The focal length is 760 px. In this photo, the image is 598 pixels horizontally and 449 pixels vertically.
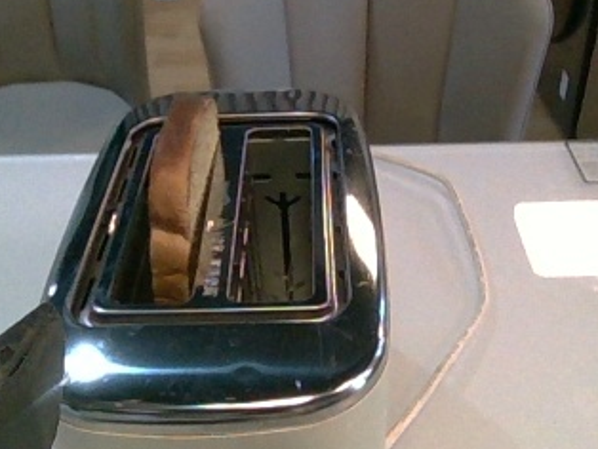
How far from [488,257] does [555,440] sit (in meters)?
0.18

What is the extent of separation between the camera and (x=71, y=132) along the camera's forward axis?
136.1cm

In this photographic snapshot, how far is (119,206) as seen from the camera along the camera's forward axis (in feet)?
1.29

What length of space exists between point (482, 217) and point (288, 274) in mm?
257

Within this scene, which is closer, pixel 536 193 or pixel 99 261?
pixel 99 261

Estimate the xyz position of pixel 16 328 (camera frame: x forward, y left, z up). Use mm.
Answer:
(93, 34, -12)

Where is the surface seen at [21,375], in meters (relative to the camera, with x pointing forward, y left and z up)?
(0.087, 0.031, -0.017)

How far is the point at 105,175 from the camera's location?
413mm

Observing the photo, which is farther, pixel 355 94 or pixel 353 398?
pixel 355 94

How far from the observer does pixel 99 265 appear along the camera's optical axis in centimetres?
35.8

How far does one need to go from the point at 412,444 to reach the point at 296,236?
15.4 centimetres

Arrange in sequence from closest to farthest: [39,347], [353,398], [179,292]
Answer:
[39,347] → [353,398] → [179,292]

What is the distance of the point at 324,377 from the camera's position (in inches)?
11.76

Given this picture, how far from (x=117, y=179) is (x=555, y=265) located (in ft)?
1.25

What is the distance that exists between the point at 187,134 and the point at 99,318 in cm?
10.1

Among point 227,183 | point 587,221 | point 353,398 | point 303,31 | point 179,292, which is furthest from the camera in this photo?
point 303,31

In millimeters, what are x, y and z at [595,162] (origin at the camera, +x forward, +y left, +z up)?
(734, -290, 61)

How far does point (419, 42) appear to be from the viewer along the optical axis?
1.13 m

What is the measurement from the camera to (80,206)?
0.40m

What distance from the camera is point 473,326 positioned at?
0.57 meters

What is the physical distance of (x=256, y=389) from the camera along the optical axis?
11.61 inches

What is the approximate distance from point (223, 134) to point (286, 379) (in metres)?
0.19
